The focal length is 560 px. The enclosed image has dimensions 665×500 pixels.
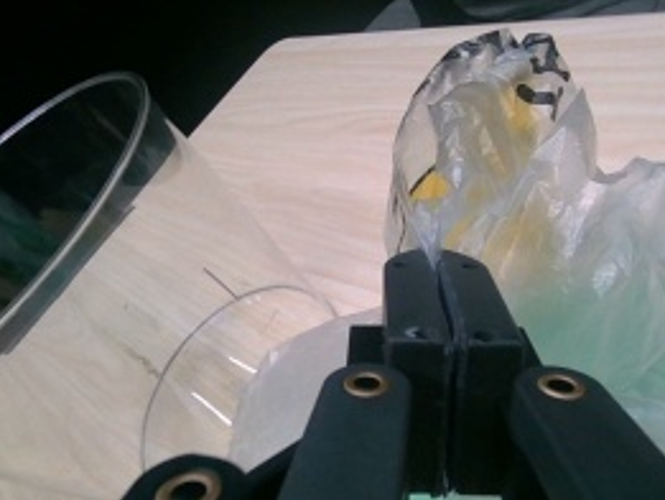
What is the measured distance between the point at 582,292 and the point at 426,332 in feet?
0.273

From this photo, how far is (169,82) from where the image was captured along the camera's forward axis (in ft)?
3.780

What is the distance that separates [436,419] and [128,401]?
15.3cm

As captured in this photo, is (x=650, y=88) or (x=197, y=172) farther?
(x=650, y=88)

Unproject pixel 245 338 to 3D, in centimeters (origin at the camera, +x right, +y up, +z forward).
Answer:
(-3.6, -3.7, 23.7)

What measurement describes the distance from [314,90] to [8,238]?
0.286 meters

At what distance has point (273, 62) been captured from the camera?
1.890 ft

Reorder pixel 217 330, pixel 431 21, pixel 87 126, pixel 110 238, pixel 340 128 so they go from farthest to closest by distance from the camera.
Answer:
pixel 431 21 > pixel 340 128 > pixel 87 126 > pixel 217 330 > pixel 110 238

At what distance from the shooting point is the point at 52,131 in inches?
11.08

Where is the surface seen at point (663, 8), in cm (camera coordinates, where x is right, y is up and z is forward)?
(83.2, 60.6, 132.5)

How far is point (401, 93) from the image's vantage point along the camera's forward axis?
42.1cm

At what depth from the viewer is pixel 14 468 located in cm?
19.9

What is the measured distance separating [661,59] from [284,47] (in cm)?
38.5

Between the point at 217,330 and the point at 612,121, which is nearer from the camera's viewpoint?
the point at 217,330

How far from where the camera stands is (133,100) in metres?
0.243

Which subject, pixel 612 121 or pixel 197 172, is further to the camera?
pixel 612 121

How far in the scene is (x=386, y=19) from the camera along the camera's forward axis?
1541 millimetres

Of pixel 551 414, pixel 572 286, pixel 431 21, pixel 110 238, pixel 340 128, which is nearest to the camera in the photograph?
pixel 551 414

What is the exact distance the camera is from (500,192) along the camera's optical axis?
0.130 m

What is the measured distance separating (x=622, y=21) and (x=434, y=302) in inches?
13.42

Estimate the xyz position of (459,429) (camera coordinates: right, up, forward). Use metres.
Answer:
(0.018, -0.025, 0.075)

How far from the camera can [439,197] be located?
125mm

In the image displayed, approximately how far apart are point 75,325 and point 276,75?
429 mm
